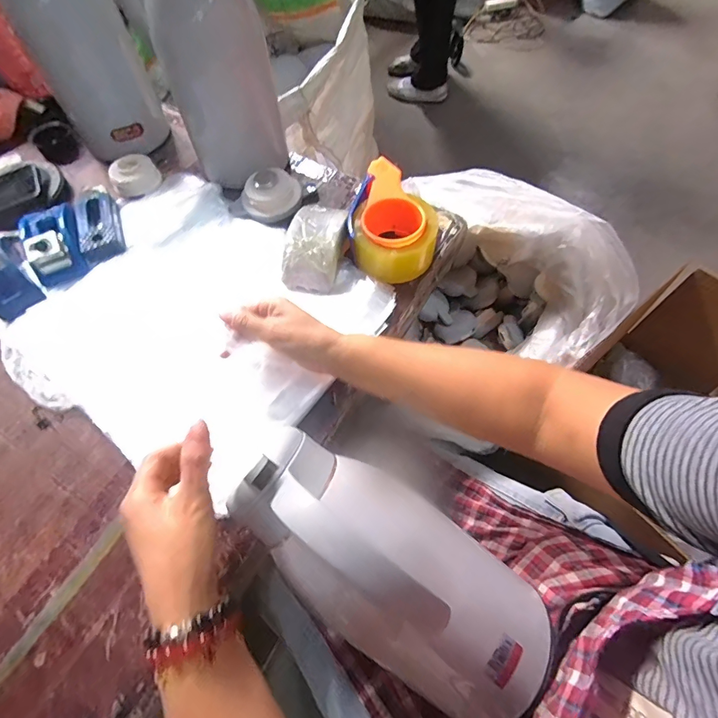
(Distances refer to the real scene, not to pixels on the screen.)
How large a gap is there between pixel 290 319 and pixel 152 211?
33.0 centimetres

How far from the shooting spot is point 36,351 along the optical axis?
492 mm

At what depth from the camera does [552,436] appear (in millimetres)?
345

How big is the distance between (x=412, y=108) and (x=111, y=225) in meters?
1.78

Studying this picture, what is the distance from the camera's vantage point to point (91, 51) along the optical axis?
581 millimetres

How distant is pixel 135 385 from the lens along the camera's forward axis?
0.47 meters

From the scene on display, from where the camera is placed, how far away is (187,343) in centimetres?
50.6

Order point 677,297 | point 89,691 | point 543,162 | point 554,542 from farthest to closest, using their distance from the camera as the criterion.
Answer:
point 543,162, point 677,297, point 554,542, point 89,691

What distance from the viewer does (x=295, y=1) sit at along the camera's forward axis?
3.456 ft

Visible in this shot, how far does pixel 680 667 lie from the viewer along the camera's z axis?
0.685 ft

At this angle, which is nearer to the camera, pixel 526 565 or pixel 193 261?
pixel 526 565

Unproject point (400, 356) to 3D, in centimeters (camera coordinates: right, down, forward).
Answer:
(3.9, -0.2, 39.2)

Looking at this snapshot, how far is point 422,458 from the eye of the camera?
60.4 centimetres

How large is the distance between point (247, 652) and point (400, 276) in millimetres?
406

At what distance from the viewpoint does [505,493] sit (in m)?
0.54

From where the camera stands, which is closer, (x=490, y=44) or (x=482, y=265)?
(x=482, y=265)

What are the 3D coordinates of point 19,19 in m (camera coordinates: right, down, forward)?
(-0.438, -0.437, 0.529)

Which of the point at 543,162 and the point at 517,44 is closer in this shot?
the point at 543,162

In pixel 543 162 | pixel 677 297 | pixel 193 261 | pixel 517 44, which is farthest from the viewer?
pixel 517 44

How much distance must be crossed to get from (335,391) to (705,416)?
0.31 m

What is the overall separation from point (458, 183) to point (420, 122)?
1.45m

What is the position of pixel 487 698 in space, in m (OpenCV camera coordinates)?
(0.108, 0.286, 0.346)

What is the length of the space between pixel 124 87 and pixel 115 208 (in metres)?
0.20
